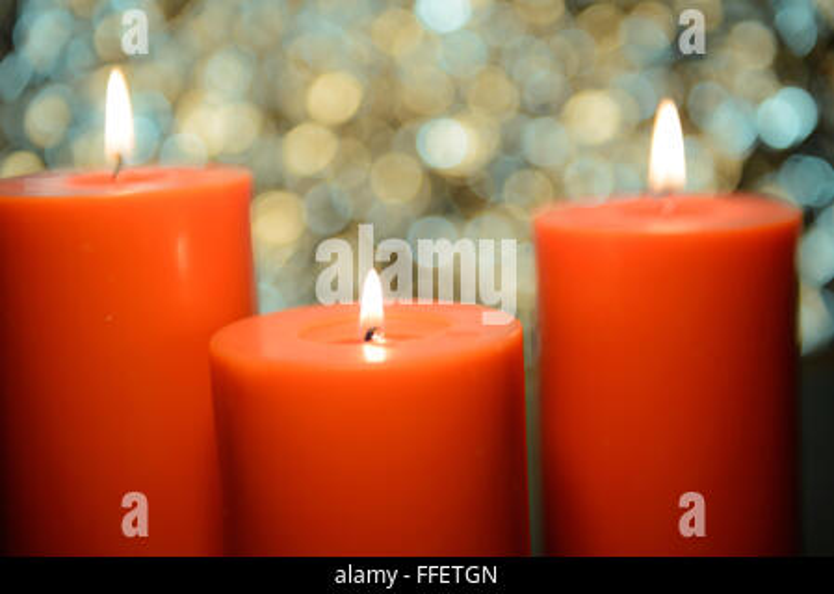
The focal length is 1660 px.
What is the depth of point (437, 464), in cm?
37.4
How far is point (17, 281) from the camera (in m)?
0.413
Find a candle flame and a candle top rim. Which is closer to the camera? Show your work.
Candle flame: pixel (117, 119), depth ≈ 44.9 cm
Candle top rim: pixel (348, 344), depth ≈ 39.5 cm
Depths: 39.5 < 44.9
Closer to the camera: candle top rim
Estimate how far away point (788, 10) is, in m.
0.529
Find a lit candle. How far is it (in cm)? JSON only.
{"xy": [669, 370], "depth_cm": 38.4}
